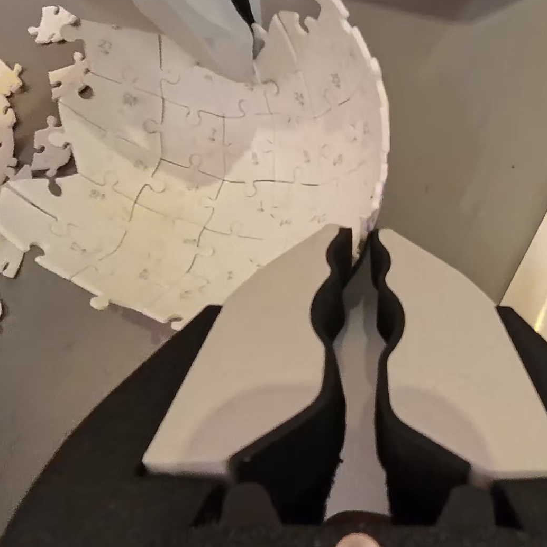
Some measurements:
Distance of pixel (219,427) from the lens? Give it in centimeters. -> 7.2 cm.
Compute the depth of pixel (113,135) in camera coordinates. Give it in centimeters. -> About 18.3 cm.
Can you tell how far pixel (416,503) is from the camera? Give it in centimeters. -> Its depth is about 14.4 cm.
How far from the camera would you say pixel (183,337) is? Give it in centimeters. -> Depth: 9.1 cm.
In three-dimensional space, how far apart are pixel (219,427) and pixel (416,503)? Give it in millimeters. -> Roughly 109 mm in a straight line.
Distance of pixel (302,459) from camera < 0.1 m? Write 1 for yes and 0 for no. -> 1
